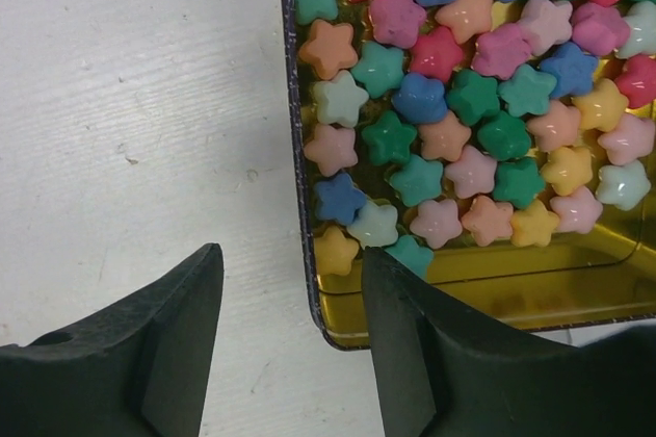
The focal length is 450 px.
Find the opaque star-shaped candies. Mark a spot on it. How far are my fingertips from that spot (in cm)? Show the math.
Where the fingertips would meet: at (290, 251), depth ≈ 14.9 cm
Opaque star-shaped candies: at (423, 99), depth ≈ 18.8 cm
Ahead = object depth - fingertip depth = 18.8 - 14.9 = 3.9 cm
Right of the fingertips ≈ 5.5 cm
Down from the fingertips ≈ -5.8 cm
Distance = sqrt(ahead^2 + right^2 + down^2) = sqrt(3.9^2 + 5.5^2 + (-5.8)^2) = 8.9 cm
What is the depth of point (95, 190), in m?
0.211
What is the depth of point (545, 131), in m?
0.199
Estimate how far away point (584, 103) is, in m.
0.198
